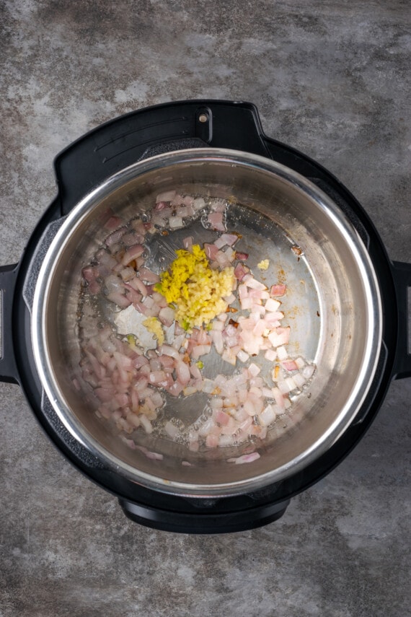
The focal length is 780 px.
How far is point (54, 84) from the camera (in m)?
0.61
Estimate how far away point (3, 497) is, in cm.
61.9
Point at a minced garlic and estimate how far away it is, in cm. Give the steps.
Pixel: (195, 288)
Opposite edges: (184, 250), (205, 323)
Size in the image = sqrt((205 - 184)^2 + (323 - 250)^2) = 76 px
Real size ≈ 5.6 cm
Distance = focal length * real size / size in the image = 780 * 5.6 / 76 = 57.5 cm
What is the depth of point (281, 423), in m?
0.57
